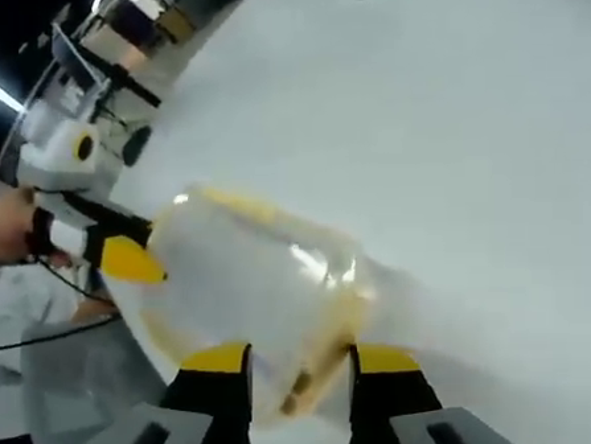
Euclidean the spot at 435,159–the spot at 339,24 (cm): 28
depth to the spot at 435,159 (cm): 19
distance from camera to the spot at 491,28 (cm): 19
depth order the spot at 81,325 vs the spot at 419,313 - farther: spot at 81,325
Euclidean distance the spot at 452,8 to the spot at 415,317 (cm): 36
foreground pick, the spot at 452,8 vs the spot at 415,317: spot at 415,317
